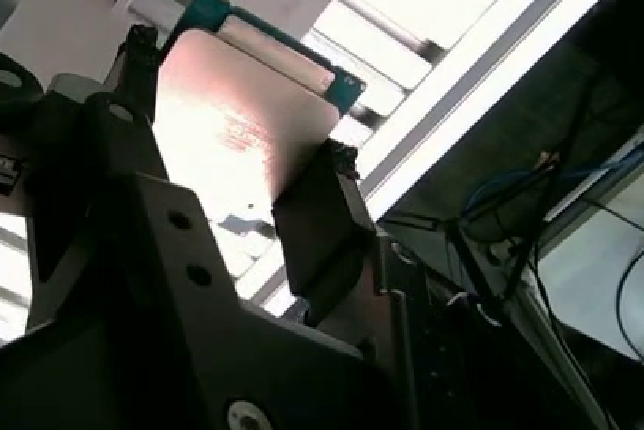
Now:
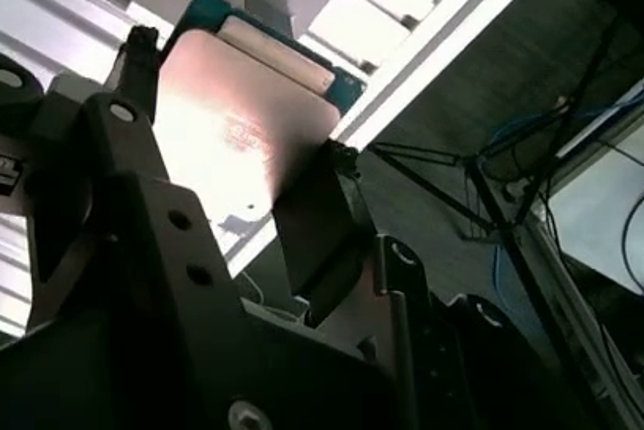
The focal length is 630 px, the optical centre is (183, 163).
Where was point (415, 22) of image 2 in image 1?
[382, 118]
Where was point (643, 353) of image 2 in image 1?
[641, 419]
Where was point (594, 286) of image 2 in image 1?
[587, 352]
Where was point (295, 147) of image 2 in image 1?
moved
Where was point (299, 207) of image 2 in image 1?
on the gripper
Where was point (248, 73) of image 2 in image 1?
moved
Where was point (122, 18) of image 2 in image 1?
out of view
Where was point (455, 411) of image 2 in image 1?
on the gripper
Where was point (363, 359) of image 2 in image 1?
on the gripper
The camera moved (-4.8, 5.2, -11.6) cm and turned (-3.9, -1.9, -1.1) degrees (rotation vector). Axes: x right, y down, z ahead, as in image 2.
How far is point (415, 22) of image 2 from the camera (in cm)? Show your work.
In image 1: (382, 118)
Lens distortion: small
Corrected for the turn = (382, 118) rotated by (3.9, 1.9, 1.1) degrees = (408, 78)
Shift in y = 78 - 22 = 56 px
Pixels from centre = 78 - 163 = -85 px
Depth = (focal length * move down - pixels from centre * move ahead) / shift = (630 * 5.2 - (-85) * (-11.6)) / 56 = (3276 - 986) / 56 = 2290 / 56 = 40.9 cm
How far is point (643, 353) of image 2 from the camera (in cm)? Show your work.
In image 1: (641, 419)
Lens distortion: too large to triangulate
Depth: about 178.3 cm
